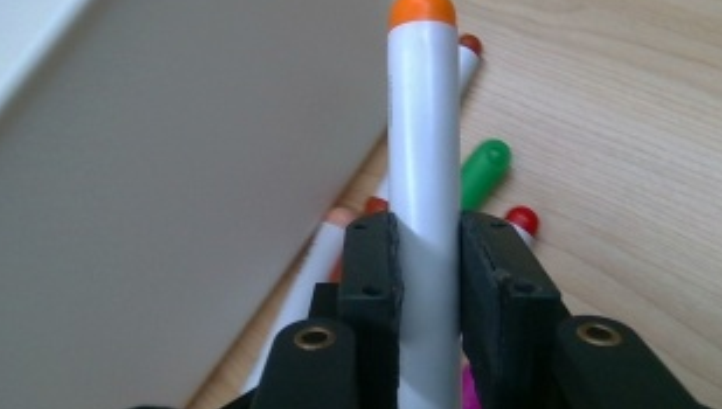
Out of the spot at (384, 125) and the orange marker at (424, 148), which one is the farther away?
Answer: That would be the spot at (384, 125).
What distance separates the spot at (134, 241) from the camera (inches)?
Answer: Roughly 6 inches.
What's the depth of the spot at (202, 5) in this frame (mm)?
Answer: It's roughly 124 millimeters from the lens.
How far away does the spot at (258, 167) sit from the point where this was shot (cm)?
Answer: Maybe 17 centimeters.
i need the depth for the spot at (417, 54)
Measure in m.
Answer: Close to 0.09 meters.
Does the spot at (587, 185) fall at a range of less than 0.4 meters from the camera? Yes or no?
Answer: yes
